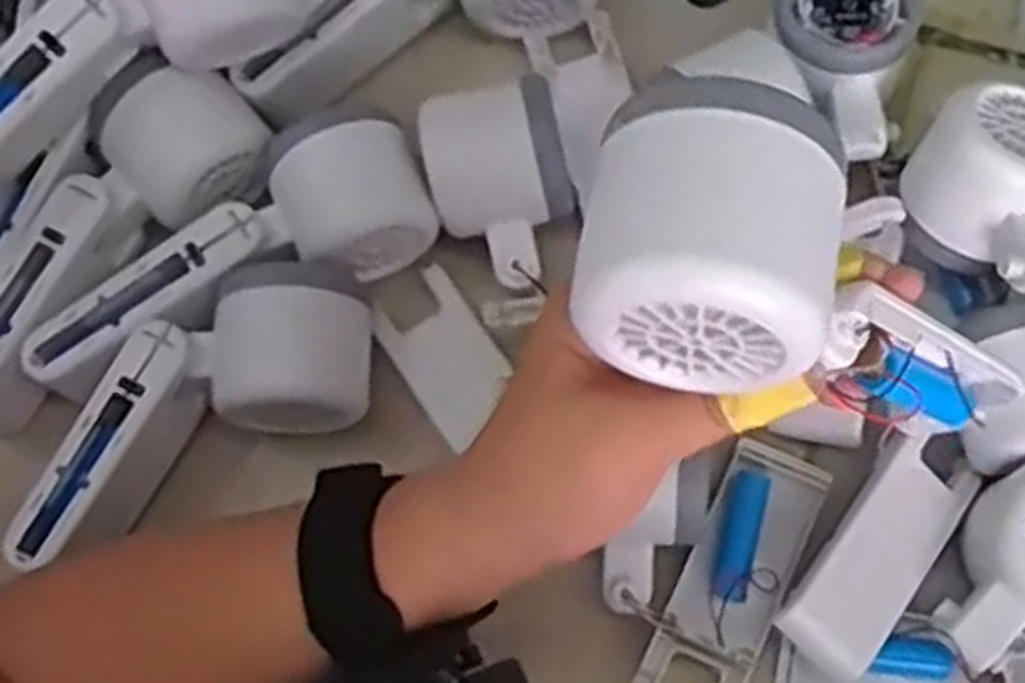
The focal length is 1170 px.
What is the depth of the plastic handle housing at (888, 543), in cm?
44.3
